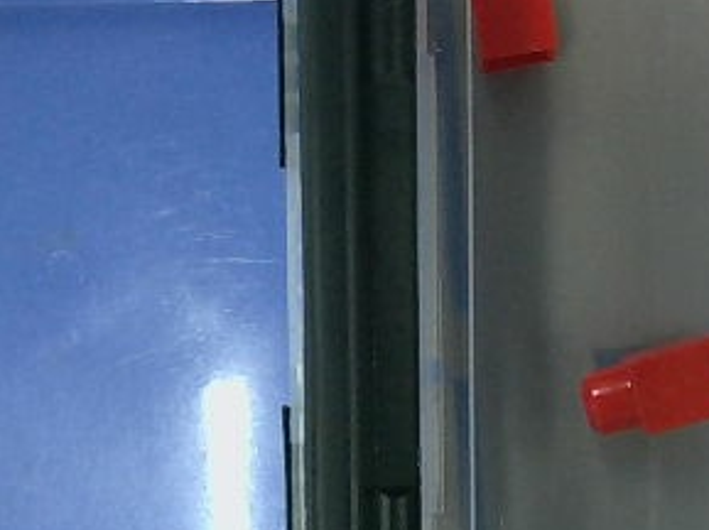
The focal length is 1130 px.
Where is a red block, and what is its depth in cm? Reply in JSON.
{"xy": [673, 386], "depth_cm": 44.8}
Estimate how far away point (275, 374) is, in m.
0.49
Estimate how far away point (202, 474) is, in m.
0.49
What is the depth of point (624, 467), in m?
0.49
